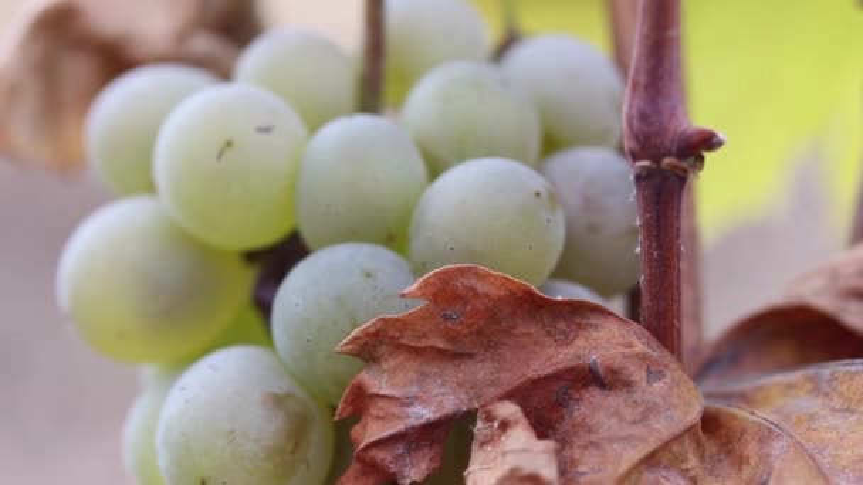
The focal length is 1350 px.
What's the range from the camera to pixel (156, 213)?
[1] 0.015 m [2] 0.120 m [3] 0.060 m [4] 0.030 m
[2]
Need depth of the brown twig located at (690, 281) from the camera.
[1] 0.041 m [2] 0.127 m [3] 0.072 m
[2]
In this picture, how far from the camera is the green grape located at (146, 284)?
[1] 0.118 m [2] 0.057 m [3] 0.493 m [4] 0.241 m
[1]
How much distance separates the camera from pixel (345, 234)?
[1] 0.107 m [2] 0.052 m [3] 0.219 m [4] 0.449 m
[1]
